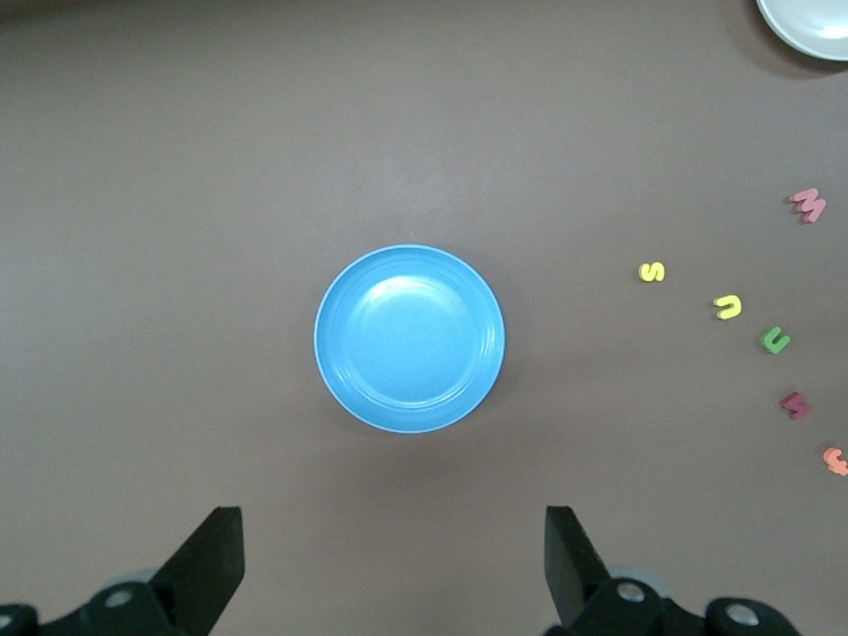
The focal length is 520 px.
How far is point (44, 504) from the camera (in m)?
0.58
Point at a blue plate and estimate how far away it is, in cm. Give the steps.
Pixel: (411, 338)
Opposite edges: (314, 339), (504, 339)
Span in pixels = 504 - 314 = 190 px
Real span ≈ 19.7 cm
Depth = focal length · real span / span in pixels = 520 · 19.7 / 190 = 53.9 cm
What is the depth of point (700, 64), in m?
0.53
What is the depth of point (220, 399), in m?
0.56
